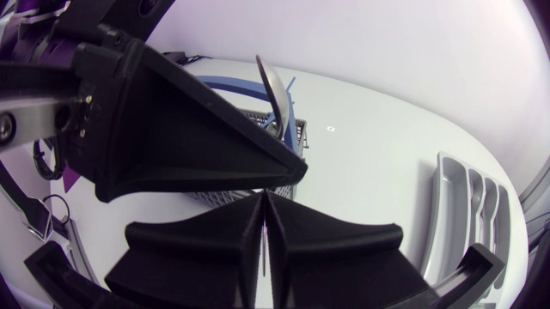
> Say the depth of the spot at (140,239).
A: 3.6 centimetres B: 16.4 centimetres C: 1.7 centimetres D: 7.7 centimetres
A: 3.6 centimetres
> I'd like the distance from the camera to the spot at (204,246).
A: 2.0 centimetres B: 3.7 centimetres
B: 3.7 centimetres
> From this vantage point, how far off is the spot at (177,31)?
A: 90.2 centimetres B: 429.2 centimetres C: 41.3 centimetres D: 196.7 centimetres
A: 90.2 centimetres
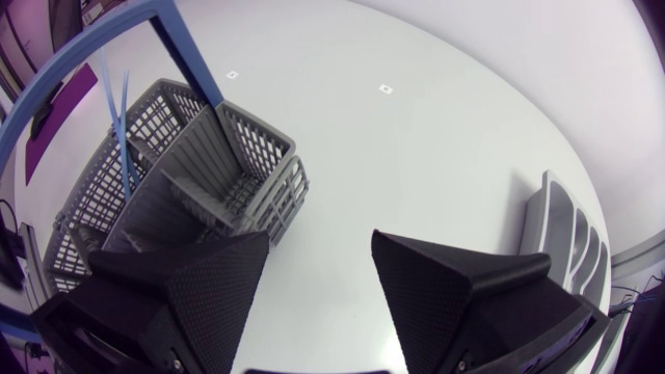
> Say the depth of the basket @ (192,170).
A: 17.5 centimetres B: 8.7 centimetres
A: 17.5 centimetres
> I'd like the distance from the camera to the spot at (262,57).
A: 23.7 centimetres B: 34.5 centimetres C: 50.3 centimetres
B: 34.5 centimetres
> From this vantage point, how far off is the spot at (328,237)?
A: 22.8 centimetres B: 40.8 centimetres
A: 22.8 centimetres
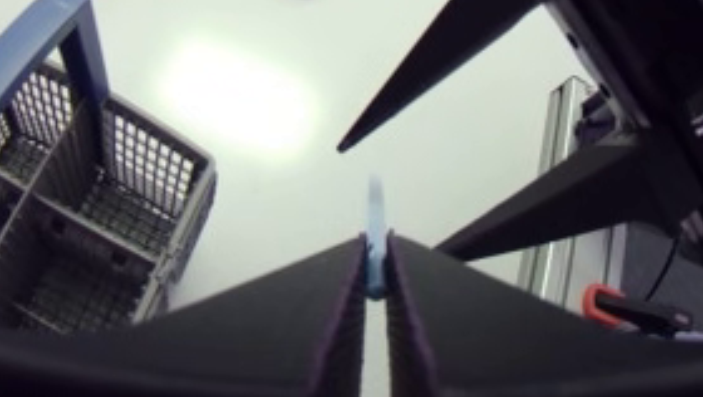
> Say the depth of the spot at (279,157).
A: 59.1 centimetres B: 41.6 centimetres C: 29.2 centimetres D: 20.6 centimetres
B: 41.6 centimetres
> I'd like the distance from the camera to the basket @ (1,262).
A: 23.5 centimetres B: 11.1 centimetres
A: 23.5 centimetres
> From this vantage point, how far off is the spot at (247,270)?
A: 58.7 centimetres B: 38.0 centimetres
B: 38.0 centimetres
